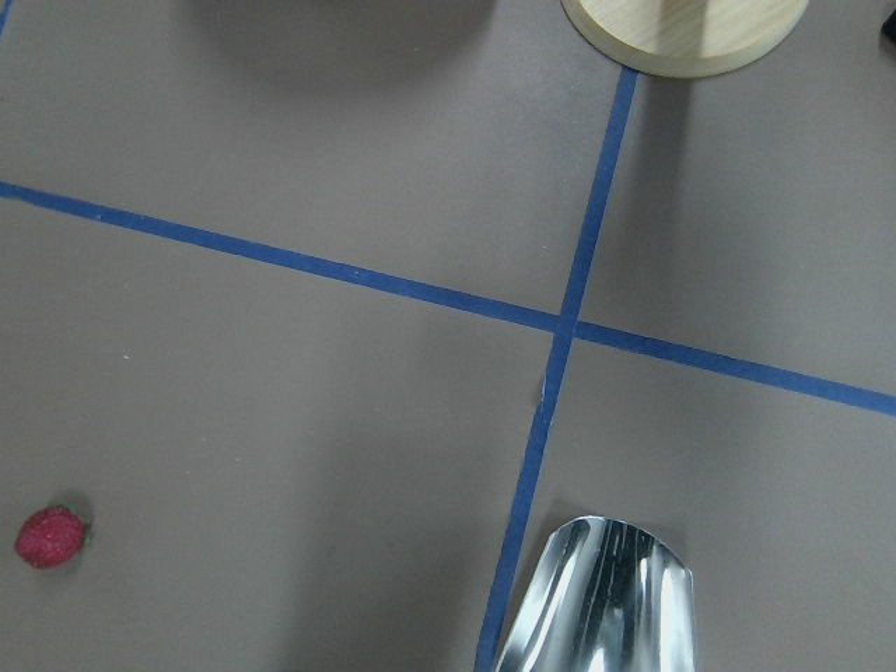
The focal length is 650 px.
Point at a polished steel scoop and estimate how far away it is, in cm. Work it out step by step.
Position in the image: (608, 602)
Edge pixels: (525, 594), (692, 594)
Span in the image = 692 - 525 = 167 px
Physical span ≈ 8.1 cm
Depth = focal length × physical span / span in the image = 650 × 8.1 / 167 = 31.5 cm
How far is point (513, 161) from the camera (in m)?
0.374
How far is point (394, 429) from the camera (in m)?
0.354
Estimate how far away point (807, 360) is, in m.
0.342
